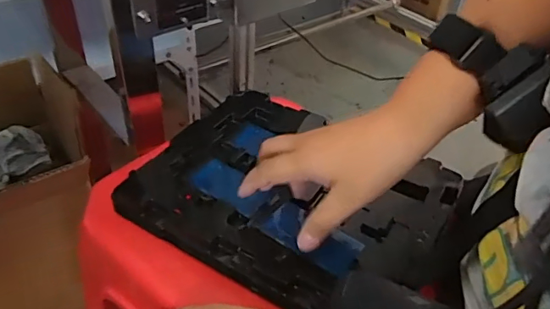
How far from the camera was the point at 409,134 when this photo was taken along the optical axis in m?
0.323

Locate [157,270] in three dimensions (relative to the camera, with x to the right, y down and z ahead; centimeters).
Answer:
(-10.3, 10.1, 41.0)

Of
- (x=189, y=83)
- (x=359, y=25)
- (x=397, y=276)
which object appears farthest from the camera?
(x=359, y=25)

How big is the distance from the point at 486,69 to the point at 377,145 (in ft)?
0.270

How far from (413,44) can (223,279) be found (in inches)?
67.31

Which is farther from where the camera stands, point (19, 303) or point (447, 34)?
point (19, 303)

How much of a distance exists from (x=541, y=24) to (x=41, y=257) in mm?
732

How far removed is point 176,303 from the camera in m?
0.389

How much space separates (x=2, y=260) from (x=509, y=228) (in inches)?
27.29

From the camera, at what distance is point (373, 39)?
6.247ft

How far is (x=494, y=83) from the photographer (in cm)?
29.3

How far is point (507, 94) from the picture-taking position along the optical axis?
11.35 inches

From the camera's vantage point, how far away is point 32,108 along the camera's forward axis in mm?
896

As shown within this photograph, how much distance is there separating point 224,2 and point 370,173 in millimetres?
301

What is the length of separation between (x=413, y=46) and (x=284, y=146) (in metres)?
1.670

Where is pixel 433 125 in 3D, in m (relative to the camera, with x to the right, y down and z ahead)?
(0.106, -0.019, 0.319)

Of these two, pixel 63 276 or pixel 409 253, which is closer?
pixel 409 253

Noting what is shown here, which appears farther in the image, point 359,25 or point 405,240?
point 359,25

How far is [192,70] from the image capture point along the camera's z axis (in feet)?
3.653

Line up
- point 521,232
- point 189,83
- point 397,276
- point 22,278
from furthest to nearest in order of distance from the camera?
1. point 189,83
2. point 22,278
3. point 397,276
4. point 521,232

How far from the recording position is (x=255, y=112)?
1.808 feet

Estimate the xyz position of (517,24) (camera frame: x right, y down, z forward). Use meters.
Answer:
(0.147, -0.079, 0.293)

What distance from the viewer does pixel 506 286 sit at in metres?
0.259
